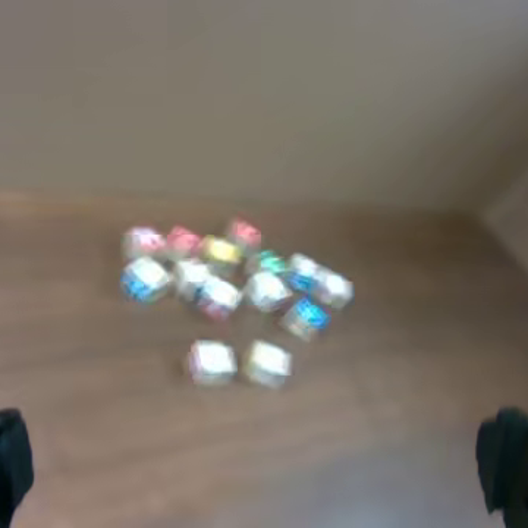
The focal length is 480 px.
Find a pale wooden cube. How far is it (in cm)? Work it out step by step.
Pixel: (213, 365)
Endpoints: (188, 363), (236, 363)
Size in the image = 236 - 188 = 48 px
Actual size: about 4.9 cm
Depth = focal length * actual size / size in the image = 480 * 4.9 / 48 = 49.0 cm
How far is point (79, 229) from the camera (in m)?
0.550
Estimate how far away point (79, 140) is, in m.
0.538
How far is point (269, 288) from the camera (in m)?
0.571
